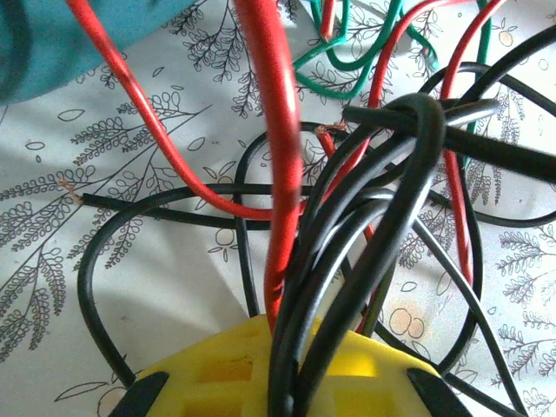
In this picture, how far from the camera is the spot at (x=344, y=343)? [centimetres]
Roughly 7.3 cm from the viewpoint.
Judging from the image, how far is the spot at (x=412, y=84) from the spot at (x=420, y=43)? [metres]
0.021 m or so.
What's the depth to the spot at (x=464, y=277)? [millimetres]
Approximately 104 mm.
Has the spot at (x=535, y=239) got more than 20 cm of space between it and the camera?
No
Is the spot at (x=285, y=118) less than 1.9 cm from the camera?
No
